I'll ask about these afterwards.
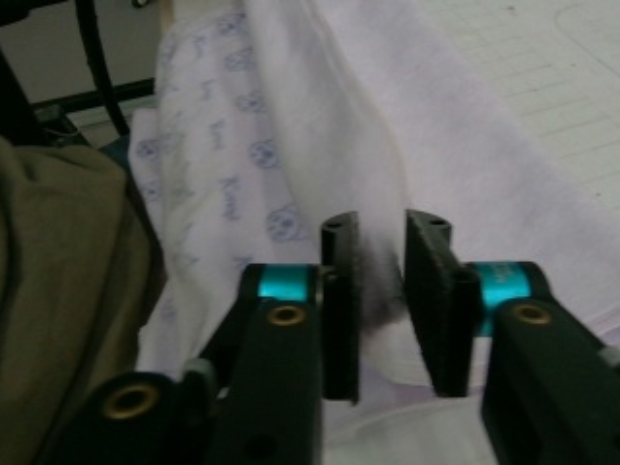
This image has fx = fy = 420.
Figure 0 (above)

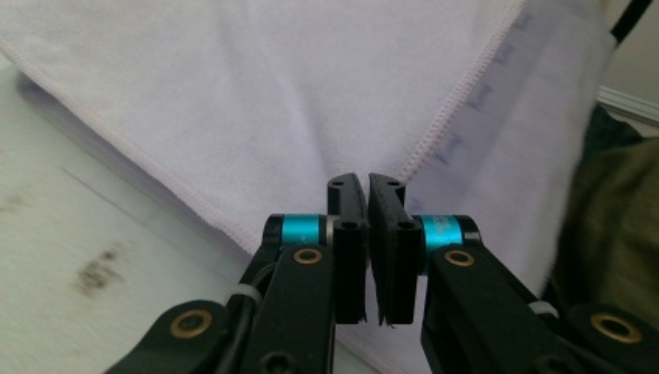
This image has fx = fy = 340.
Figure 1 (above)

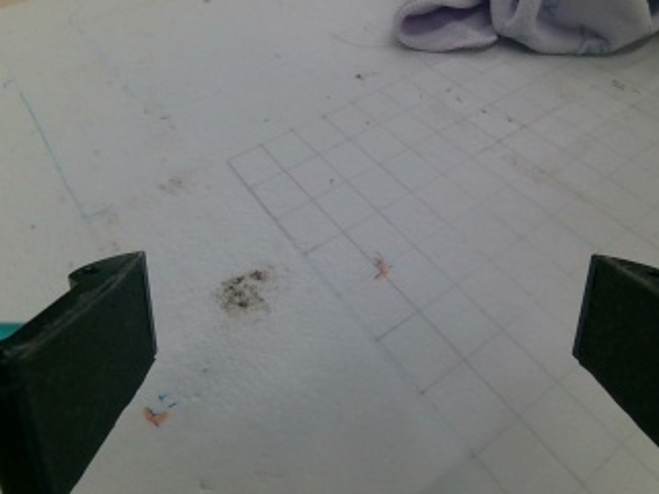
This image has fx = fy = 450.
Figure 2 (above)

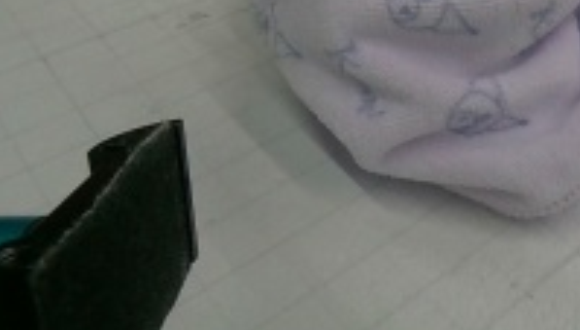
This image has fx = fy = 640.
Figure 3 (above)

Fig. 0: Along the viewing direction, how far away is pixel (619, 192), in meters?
~0.196 m
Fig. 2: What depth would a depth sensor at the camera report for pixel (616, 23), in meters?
~0.262 m
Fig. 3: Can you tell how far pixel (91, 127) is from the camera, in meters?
~0.238 m
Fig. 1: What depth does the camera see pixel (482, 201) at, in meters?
~0.182 m
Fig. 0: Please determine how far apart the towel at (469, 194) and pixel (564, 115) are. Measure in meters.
~0.090 m
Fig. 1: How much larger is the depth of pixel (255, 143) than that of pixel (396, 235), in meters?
~0.106 m
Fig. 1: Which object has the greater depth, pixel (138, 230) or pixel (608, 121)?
pixel (608, 121)
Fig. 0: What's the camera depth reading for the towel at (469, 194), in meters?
~0.204 m
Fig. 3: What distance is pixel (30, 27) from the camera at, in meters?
~0.285 m
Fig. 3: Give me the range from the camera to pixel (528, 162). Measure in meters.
~0.178 m
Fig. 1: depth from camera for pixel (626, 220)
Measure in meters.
~0.234 m
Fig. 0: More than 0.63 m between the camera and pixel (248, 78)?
nope
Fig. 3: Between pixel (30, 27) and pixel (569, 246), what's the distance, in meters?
~0.235 m
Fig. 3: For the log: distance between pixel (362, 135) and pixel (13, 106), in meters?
~0.138 m
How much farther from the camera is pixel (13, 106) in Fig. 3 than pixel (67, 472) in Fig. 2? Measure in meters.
0.186 m
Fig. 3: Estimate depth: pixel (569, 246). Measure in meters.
~0.184 m
